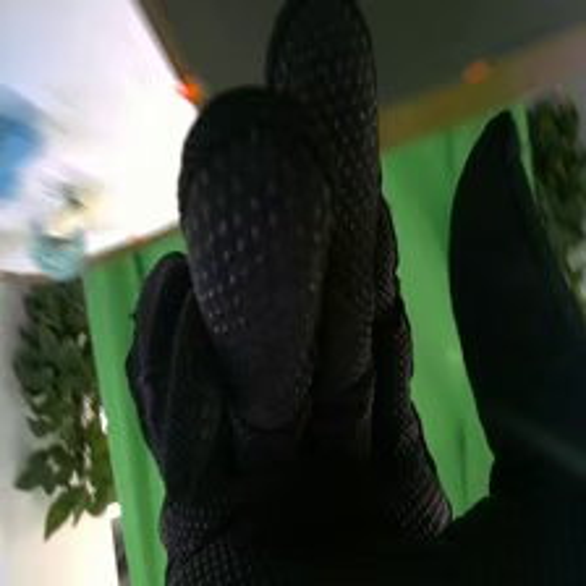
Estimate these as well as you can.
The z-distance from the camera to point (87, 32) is 0.15 meters.
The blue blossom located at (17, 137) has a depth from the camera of 0.19 meters.
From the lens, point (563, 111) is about 2.14 meters away.
